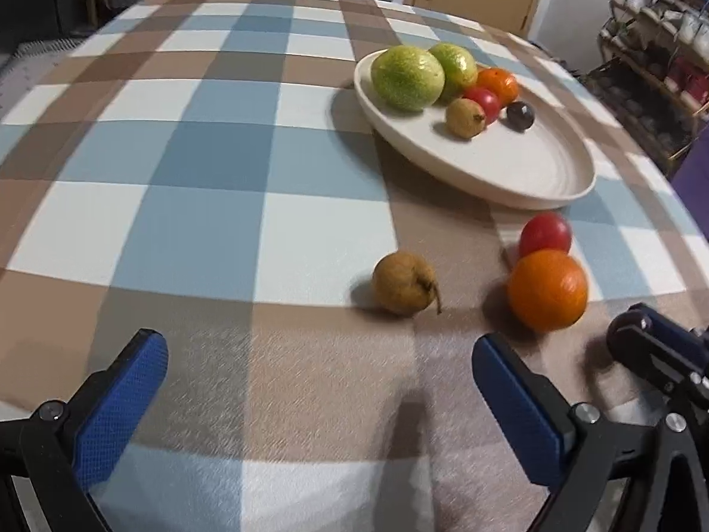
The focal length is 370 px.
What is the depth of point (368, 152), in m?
0.257
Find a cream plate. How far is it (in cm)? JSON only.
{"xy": [539, 175], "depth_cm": 26.6}
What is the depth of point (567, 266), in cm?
15.3
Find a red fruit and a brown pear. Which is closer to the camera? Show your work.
Red fruit: pixel (545, 234), depth ≈ 18.3 cm
Brown pear: pixel (403, 282), depth ≈ 15.6 cm
Comparison: 15.6 < 18.3
Closer to the camera: brown pear
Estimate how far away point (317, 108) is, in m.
0.290
